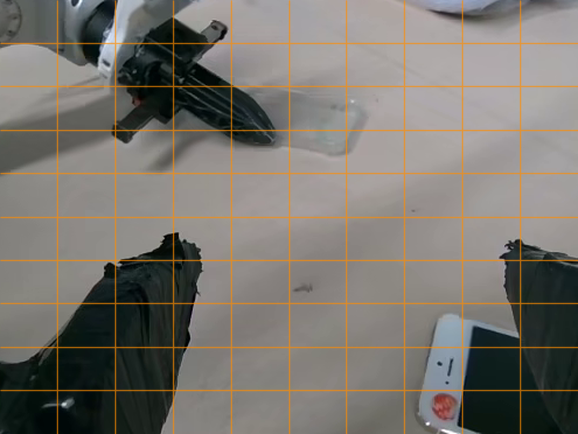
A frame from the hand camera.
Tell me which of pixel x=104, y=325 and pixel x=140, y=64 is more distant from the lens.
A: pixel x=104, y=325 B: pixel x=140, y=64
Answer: B: pixel x=140, y=64
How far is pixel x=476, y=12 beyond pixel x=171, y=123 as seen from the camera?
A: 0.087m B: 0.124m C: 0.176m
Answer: B: 0.124m
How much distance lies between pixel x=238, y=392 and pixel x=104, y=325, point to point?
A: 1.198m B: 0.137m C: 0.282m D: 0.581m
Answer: B: 0.137m
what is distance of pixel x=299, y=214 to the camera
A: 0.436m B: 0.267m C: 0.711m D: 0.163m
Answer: B: 0.267m
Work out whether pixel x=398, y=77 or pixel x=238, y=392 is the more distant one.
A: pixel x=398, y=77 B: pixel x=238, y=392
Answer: A: pixel x=398, y=77
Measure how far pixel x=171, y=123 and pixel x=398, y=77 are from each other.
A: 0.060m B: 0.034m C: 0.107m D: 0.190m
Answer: D: 0.190m
